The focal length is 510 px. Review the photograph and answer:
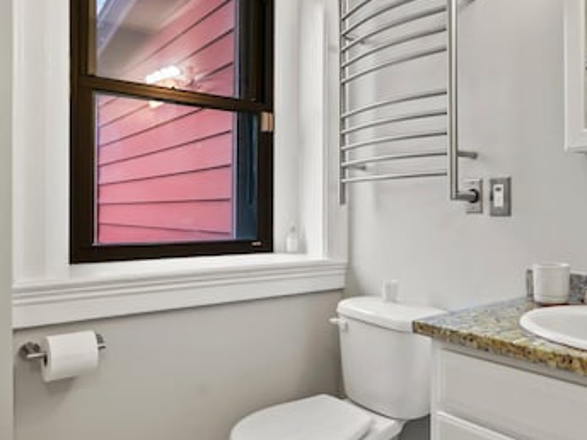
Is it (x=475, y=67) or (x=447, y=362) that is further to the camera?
(x=475, y=67)

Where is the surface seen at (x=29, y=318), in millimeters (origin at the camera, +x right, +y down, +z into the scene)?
(-722, 271, 1613)

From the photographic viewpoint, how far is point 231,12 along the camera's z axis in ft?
7.40

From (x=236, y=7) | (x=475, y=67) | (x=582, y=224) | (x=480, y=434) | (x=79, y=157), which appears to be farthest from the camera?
(x=236, y=7)

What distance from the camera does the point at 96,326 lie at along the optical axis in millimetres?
1728

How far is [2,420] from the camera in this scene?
1.44m

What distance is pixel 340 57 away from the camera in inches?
80.7

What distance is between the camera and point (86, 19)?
6.20ft

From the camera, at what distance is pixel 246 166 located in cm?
228

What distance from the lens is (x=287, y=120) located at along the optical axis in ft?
7.54

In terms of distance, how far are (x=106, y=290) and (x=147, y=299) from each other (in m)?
0.13

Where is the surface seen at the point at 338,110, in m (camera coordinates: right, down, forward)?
(0.20, -0.46, 2.11)

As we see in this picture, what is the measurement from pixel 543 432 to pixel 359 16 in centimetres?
169

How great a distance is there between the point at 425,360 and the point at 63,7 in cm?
164

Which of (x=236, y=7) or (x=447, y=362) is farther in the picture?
(x=236, y=7)

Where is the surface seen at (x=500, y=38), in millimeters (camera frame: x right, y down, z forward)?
(633, -555, 1465)

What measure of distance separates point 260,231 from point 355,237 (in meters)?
0.44

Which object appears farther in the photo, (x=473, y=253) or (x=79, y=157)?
(x=79, y=157)

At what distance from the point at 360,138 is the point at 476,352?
3.89 ft

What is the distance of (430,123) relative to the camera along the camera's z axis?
1720 millimetres

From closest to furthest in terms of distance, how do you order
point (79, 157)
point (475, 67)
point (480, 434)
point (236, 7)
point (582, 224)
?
1. point (480, 434)
2. point (582, 224)
3. point (475, 67)
4. point (79, 157)
5. point (236, 7)

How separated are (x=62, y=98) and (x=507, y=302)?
1.53 metres

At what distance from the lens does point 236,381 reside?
6.48ft
